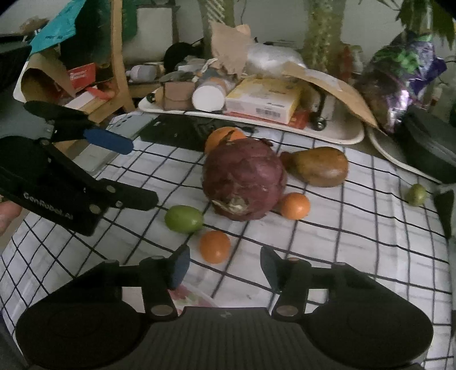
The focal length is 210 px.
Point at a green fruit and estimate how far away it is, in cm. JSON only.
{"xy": [181, 219], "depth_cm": 19.6}
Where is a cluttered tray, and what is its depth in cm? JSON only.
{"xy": [344, 130], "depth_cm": 29.5}
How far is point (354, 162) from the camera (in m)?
0.255
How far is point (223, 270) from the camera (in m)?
0.181
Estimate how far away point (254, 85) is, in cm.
34.1
